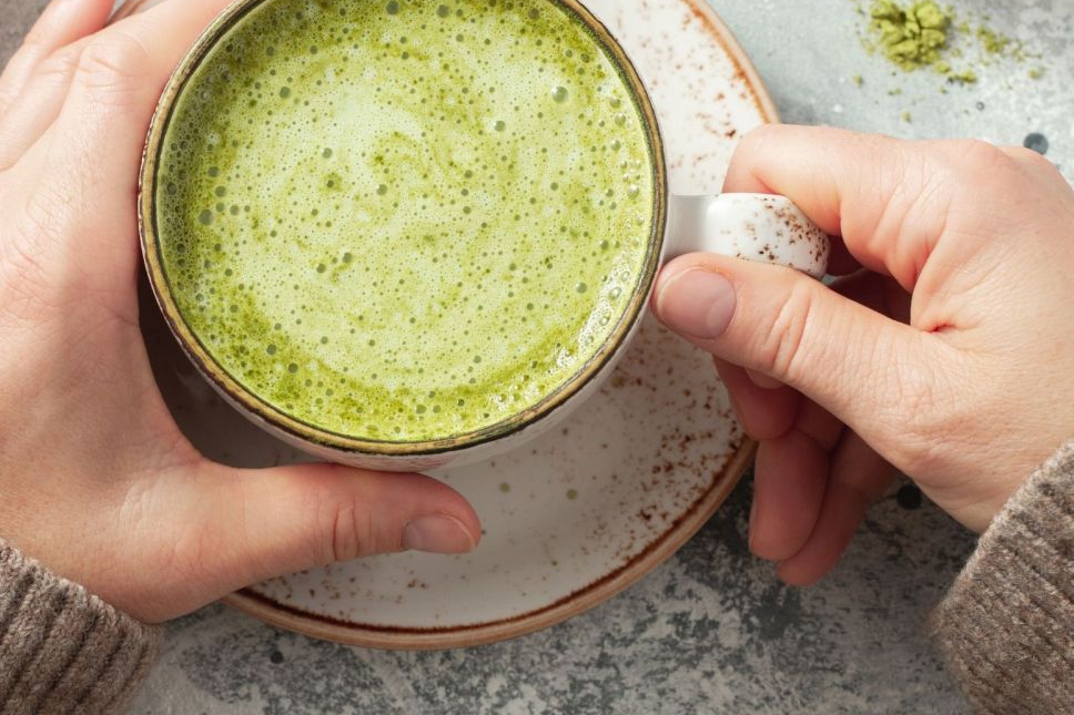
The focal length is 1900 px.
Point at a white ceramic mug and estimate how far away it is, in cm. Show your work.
Location: (667, 237)
Opposite edges: (144, 237), (827, 243)
Size in the image = √((827 - 144)² + (243 - 237)²) = 683 px
Actual size ≈ 12.2 cm
Distance from the camera = focal length × actual size / size in the image = 1900 × 12.2 / 683 = 33.9 cm
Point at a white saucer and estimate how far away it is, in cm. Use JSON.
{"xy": [657, 387], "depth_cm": 39.2}
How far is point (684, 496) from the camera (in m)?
0.386
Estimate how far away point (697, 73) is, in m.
0.389
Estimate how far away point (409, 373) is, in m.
0.345
